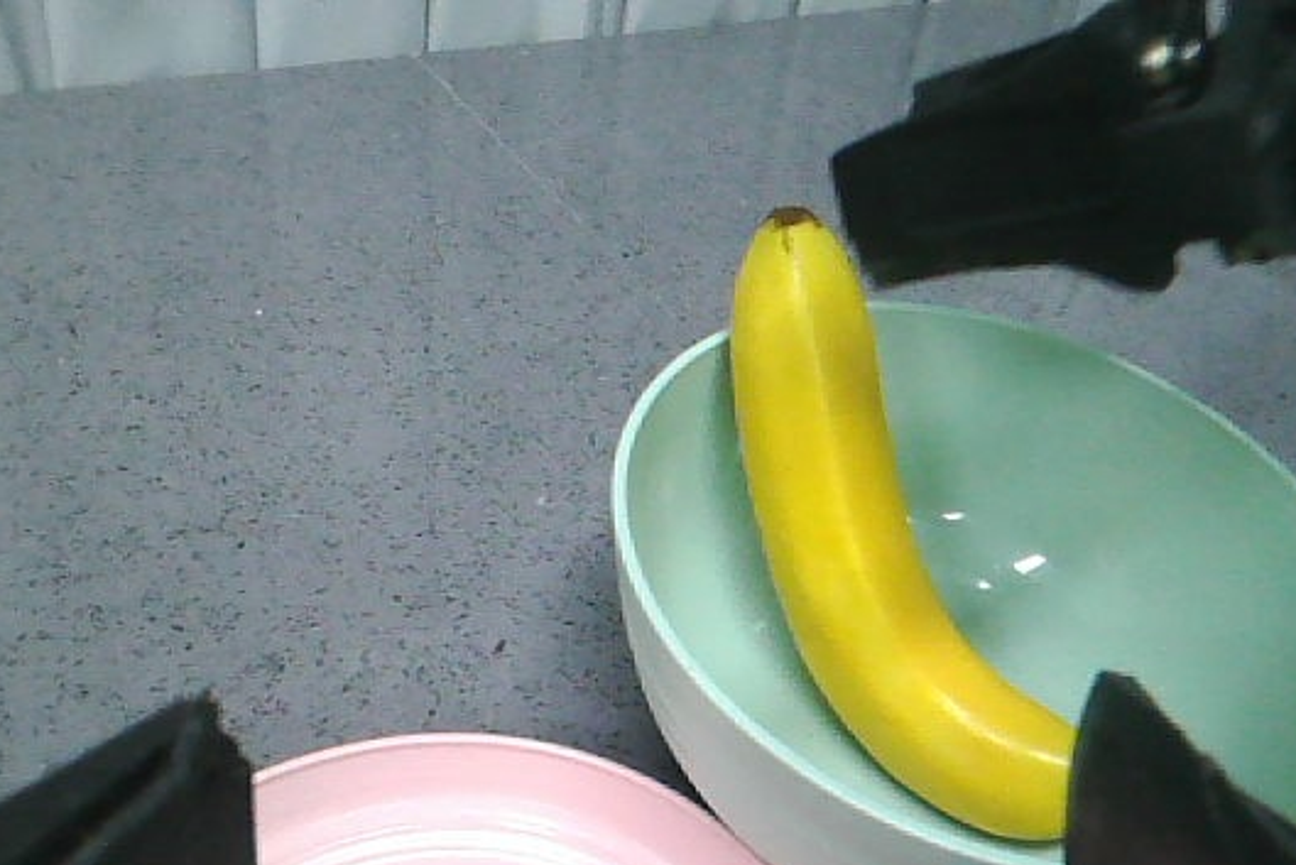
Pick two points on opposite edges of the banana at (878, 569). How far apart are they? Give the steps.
Actual size ≈ 16.3 cm
Opposite edges: (739, 273), (1005, 836)
Size in pixels = √((1005 - 739)² + (836 - 273)²) = 623 px
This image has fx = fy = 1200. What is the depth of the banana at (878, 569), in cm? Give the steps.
Depth = focal length × actual size / size in pixels = 1200 × 16.3 / 623 = 31.4 cm
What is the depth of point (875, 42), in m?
0.782
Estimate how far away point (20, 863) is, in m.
0.074
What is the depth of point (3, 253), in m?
0.467
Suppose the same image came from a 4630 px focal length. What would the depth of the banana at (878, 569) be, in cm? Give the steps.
Depth = focal length × actual size / size in pixels = 4630 × 16.3 / 623 = 121.1 cm
